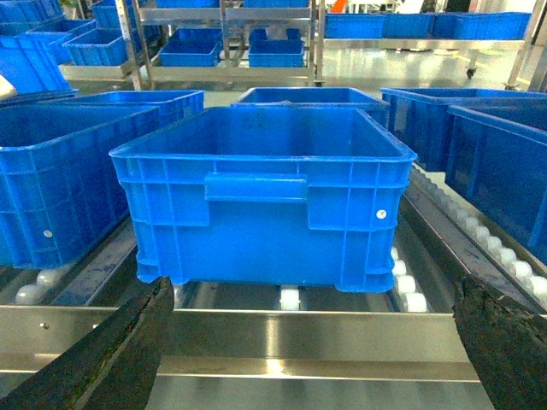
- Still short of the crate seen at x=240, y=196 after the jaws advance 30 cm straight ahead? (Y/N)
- N
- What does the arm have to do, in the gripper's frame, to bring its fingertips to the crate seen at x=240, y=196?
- It's 0.050 m to the left, 0.088 m down and 0.225 m forward.
